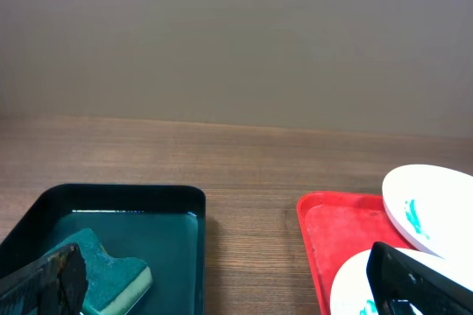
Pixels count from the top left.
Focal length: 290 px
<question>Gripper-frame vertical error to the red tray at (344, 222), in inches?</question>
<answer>6.3 inches down</answer>
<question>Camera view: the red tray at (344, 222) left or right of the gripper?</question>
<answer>right</answer>
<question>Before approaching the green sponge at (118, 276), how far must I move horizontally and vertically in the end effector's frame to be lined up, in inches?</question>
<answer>3.7 inches to the left; 4.9 inches down</answer>
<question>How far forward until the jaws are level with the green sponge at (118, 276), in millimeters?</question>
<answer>around 103 millimeters</answer>
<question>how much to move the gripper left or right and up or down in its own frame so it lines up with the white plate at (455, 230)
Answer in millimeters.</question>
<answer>288 millimeters to the right; 165 millimeters down</answer>
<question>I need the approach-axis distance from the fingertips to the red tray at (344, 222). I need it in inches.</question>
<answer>around 8.6 inches</answer>
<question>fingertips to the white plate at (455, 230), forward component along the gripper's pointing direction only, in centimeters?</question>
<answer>around 20.8 centimeters</answer>
